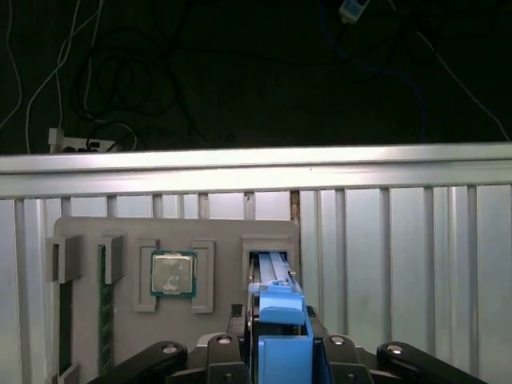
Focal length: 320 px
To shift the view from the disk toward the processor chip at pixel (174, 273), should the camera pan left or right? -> Left
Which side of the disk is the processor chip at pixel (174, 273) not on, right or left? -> Right
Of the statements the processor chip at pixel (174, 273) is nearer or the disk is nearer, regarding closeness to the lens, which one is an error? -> The processor chip is nearer
